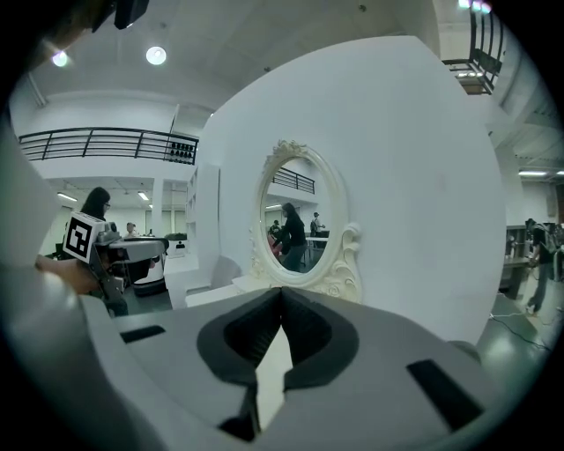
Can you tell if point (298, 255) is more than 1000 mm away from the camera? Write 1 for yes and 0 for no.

0

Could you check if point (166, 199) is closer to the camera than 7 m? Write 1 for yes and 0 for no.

1

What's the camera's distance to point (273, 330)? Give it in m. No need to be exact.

Roughly 0.09 m.

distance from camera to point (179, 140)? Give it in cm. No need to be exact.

Roughly 292 cm.

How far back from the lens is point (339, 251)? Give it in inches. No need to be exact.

Roughly 17 in.

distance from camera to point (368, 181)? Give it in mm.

Roughly 394 mm.

